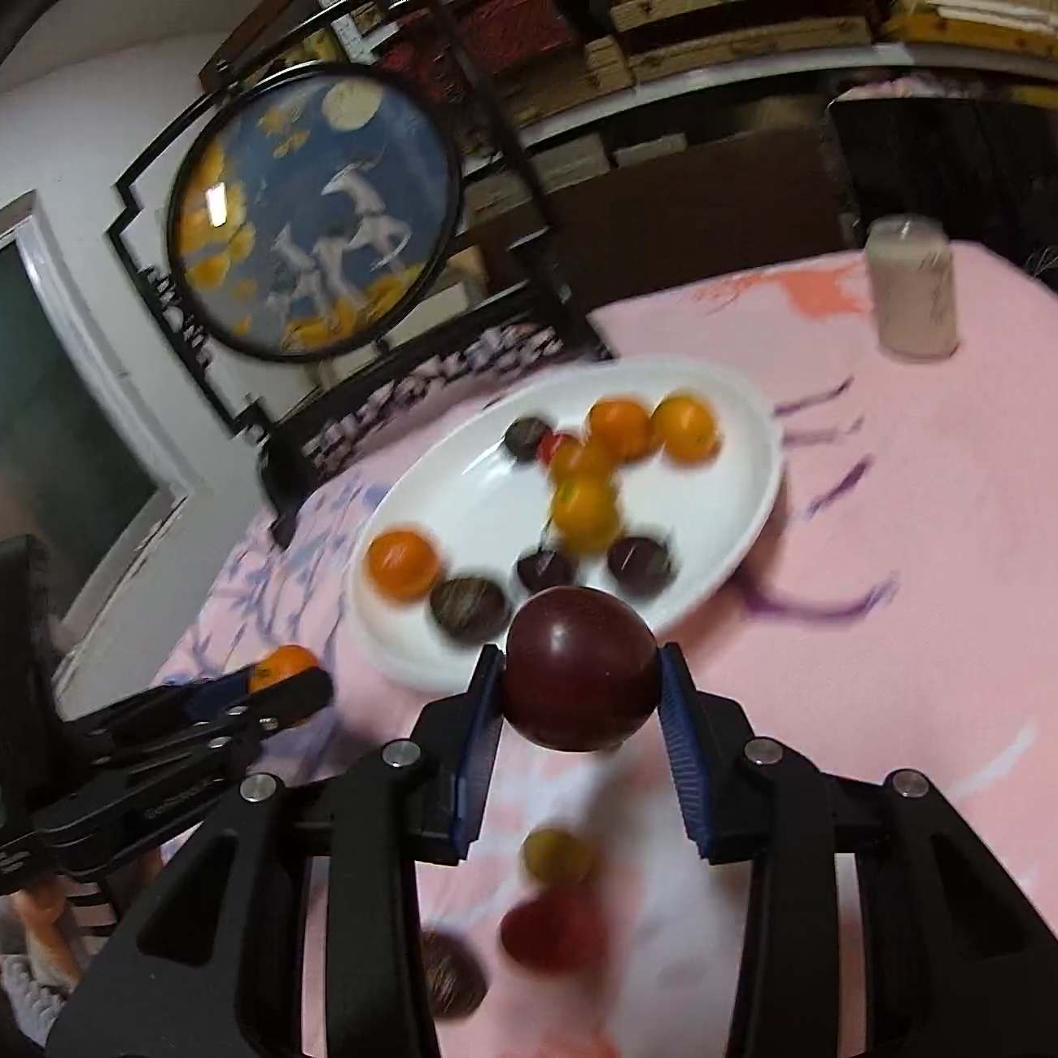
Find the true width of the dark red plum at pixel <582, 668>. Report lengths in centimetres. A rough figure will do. 4 centimetres.
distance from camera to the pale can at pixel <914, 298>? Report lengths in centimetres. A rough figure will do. 24 centimetres.
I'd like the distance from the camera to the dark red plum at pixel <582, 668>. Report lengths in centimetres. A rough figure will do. 11 centimetres.
